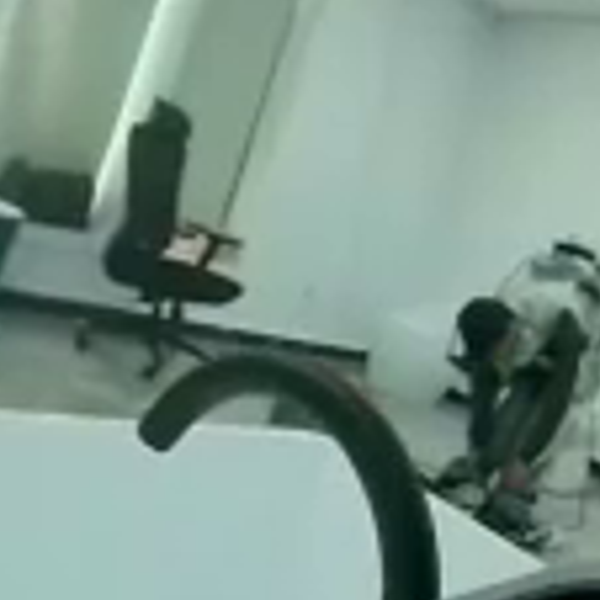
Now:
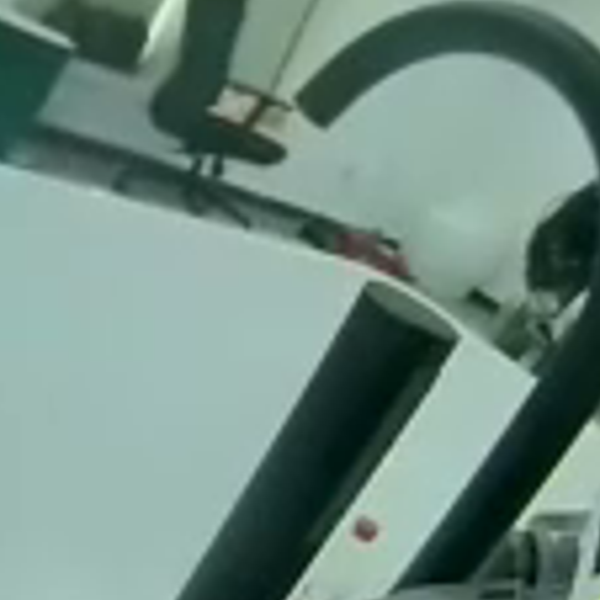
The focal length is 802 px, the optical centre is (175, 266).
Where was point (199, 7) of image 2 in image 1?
[139, 159]
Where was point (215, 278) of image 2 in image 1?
[155, 480]
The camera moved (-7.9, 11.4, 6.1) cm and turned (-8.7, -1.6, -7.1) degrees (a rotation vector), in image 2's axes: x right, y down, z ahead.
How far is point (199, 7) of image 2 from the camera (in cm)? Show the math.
Match in image 1: (139, 159)
Lens distortion: too large to triangulate
Depth by eye ≈ 355.5 cm
